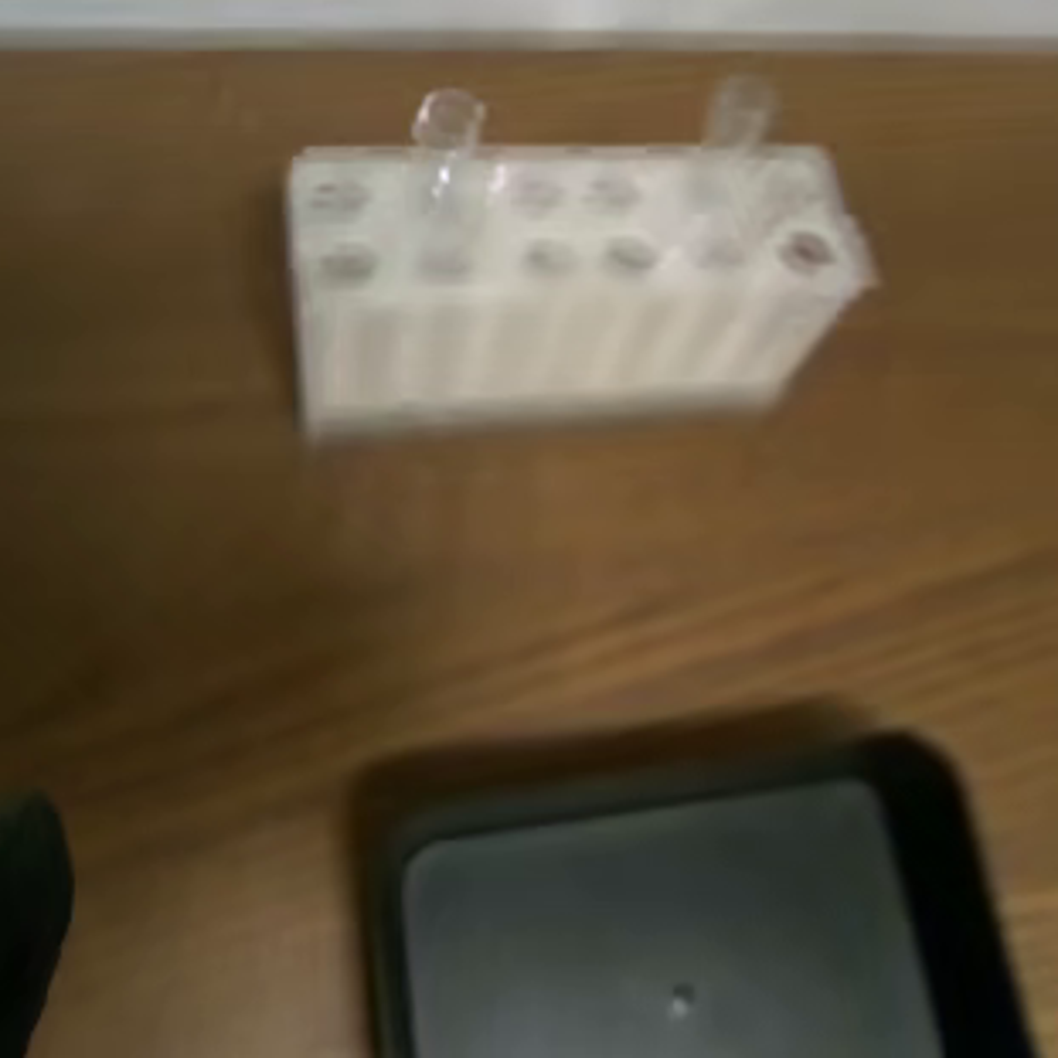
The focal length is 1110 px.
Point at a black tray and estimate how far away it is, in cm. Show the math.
Position in the image: (729, 910)
Opposite edges: (369, 896), (988, 896)
Size in the image = 988 - 369 = 619 px
Actual size ≈ 19.4 cm
Distance = focal length · actual size / size in the image = 1110 · 19.4 / 619 = 34.8 cm
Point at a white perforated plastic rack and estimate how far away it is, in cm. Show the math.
Position in the image: (532, 280)
Opposite edges: (294, 269), (858, 233)
Size in the image = √((858 - 294)² + (269 - 233)²) = 565 px
Actual size ≈ 18.3 cm
Distance = focal length · actual size / size in the image = 1110 · 18.3 / 565 = 36.0 cm
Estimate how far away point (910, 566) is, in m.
0.42
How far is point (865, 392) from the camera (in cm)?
45.4
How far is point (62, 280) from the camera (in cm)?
40.2
